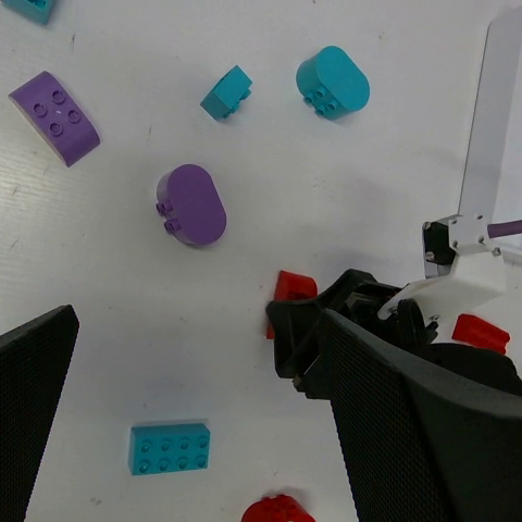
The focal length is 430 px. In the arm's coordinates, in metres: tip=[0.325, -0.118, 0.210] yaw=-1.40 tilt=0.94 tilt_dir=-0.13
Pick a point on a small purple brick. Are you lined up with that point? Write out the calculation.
Small purple brick: at (45, 102)
Spot straight below the gripper: (111, 285)
Error right in the picture: about -0.050 m
Error up in the picture: about 0.127 m
Picture right, in the arm's axes = (cos(yaw), sin(yaw)) = (cos(-1.40), sin(-1.40)) = (0.170, -0.985)
Picture up, in the arm's axes = (-sin(yaw), cos(yaw)) = (0.985, 0.170)
Move = error right * picture right + error up * picture up = -0.050 * (0.170, -0.985) + 0.127 * (0.985, 0.170) = (0.117, 0.071) m
Goal = tip + move = (0.325, -0.118) + (0.117, 0.071) = (0.442, -0.047) m
Length of the move = sqrt(0.117^2 + 0.071^2) = 0.137 m
Lined up (within 0.02 m)? 0.137 >= 0.02, so no
